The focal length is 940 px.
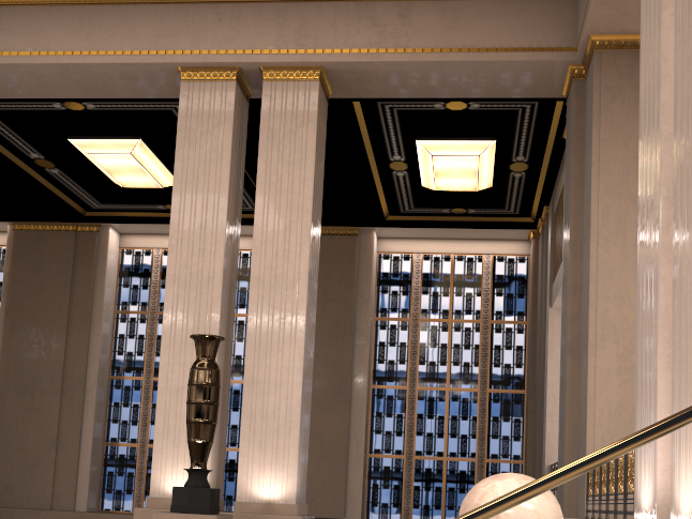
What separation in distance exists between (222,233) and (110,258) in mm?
8241

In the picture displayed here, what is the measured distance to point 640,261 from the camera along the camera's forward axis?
594 cm

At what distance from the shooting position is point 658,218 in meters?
5.43

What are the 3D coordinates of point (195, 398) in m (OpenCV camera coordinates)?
(-1.54, 1.42, 9.54)

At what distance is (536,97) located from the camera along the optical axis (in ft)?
40.5

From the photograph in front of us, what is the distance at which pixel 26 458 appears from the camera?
707 inches

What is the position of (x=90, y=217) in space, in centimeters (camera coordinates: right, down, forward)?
(-501, -80, 1884)

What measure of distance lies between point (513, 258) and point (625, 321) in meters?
8.58

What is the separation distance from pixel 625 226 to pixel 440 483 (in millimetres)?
8741

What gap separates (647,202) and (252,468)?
20.8ft

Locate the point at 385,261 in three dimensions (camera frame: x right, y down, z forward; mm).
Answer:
(772, 55, 18765)

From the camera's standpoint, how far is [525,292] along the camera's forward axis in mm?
18257

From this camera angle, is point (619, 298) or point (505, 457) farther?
point (505, 457)

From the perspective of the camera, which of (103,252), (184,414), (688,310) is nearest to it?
(688,310)

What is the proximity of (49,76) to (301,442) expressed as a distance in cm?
575

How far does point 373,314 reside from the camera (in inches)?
724

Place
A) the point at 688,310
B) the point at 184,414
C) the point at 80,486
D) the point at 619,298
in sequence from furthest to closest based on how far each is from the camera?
the point at 80,486 → the point at 184,414 → the point at 619,298 → the point at 688,310

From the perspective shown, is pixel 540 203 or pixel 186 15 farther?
pixel 540 203

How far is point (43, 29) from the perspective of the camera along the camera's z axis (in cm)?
1226

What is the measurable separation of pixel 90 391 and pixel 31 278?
259cm

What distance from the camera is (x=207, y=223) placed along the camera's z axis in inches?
454

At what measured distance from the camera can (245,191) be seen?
670 inches

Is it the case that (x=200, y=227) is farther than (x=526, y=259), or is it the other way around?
(x=526, y=259)
